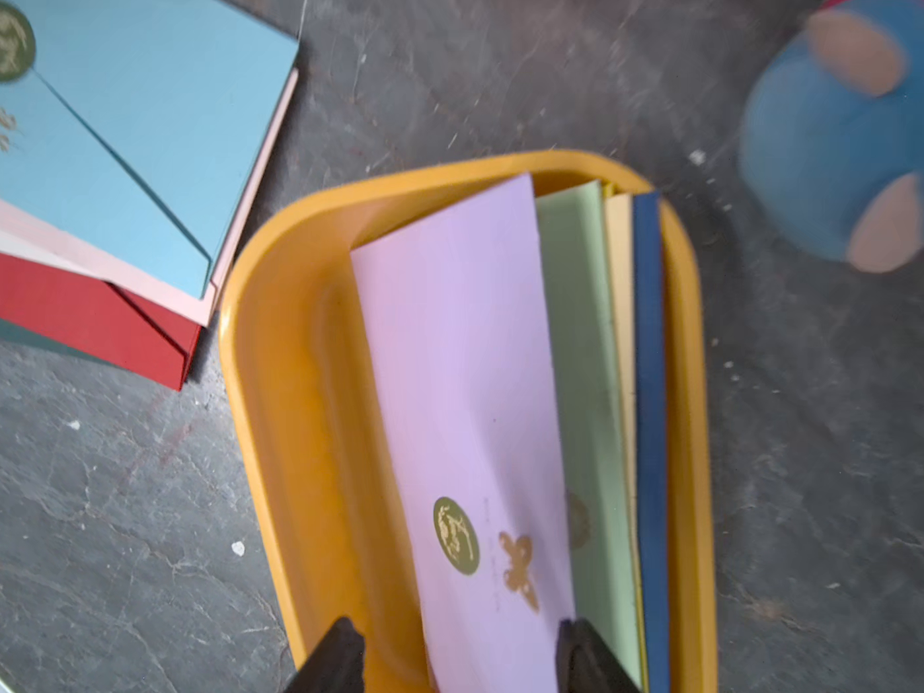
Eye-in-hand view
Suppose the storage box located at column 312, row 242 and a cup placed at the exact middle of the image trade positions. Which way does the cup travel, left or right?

Left

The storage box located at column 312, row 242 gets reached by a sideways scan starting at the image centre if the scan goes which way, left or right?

Left

